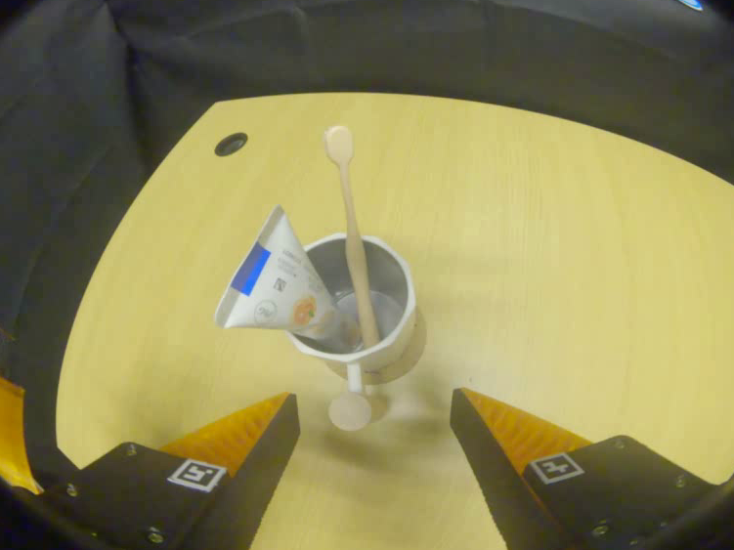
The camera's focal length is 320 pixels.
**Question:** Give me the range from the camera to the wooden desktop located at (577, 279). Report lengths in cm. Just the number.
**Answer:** 25.5

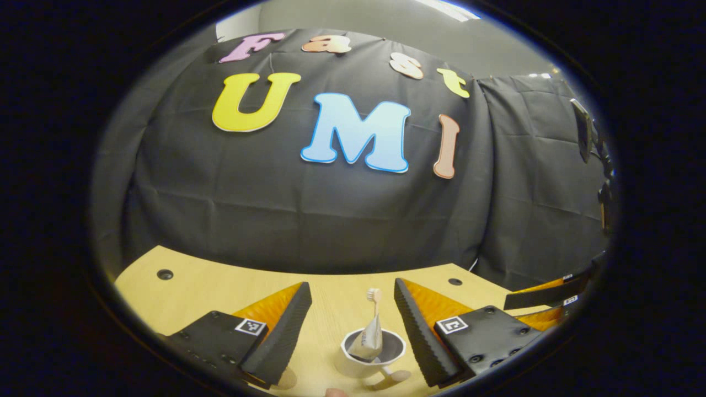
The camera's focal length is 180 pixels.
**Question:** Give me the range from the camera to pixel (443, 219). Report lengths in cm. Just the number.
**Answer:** 77.2

